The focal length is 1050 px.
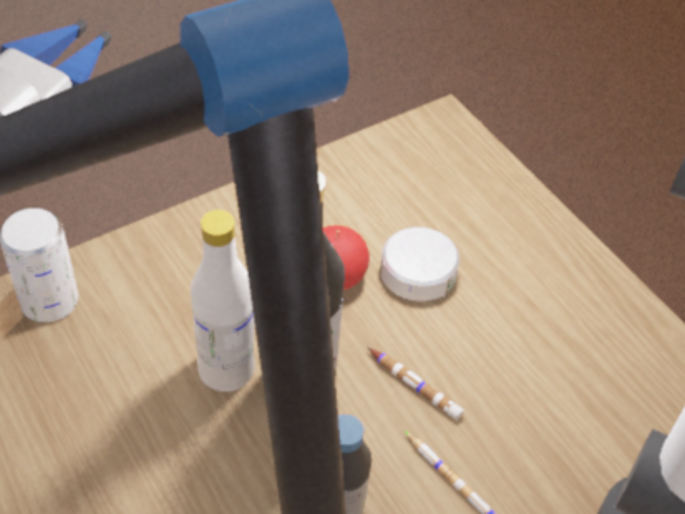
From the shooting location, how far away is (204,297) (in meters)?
0.98

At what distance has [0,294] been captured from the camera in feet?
3.58

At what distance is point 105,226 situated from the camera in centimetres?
206.2

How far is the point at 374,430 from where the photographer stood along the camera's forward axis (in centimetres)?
107.1

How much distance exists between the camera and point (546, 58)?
2449 millimetres

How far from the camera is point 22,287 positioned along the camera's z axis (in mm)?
1087

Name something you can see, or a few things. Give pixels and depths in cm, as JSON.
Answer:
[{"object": "marker", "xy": [417, 383], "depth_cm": 109.6}, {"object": "pen", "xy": [458, 484], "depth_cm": 102.7}, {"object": "bottle", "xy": [223, 309], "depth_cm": 98.4}]

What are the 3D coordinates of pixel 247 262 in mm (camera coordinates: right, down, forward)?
(-52, 3, 579)

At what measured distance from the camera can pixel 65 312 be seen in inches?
44.57

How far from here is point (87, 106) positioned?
0.55 meters

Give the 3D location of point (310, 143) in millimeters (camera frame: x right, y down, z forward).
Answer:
(-16, -57, 536)
